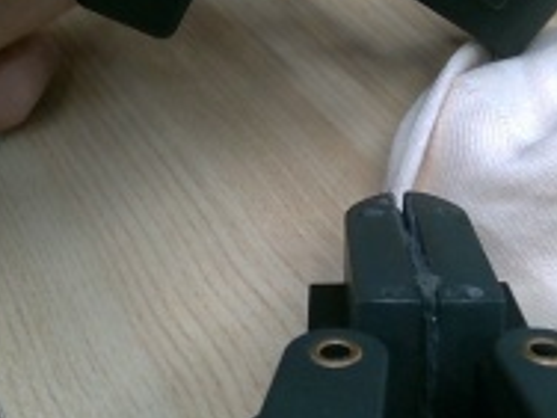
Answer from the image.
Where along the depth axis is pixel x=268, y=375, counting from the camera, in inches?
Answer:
4.3
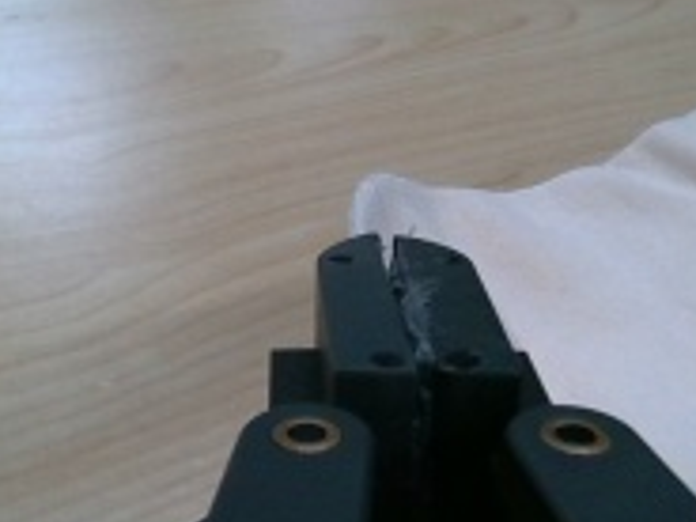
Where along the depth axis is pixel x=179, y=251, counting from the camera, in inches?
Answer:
9.3
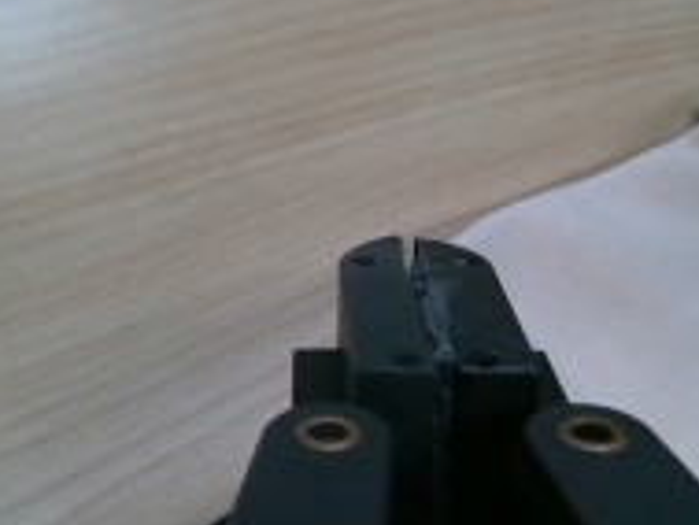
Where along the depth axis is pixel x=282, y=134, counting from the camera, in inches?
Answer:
6.4
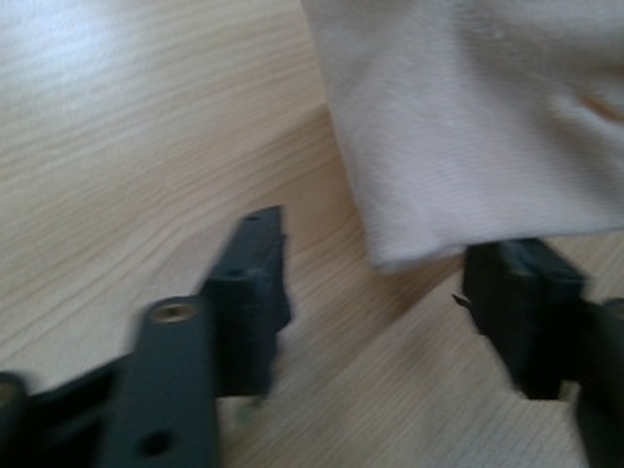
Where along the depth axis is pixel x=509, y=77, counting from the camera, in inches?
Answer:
3.2
